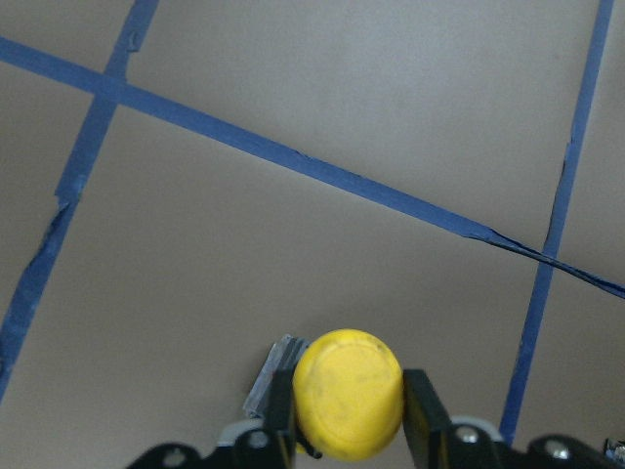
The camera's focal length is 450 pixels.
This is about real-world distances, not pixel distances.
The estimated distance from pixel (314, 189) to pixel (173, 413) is 11.9 centimeters.
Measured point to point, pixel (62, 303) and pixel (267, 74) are 13.5 centimeters apart.
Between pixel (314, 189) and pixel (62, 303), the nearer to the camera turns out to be pixel (62, 303).
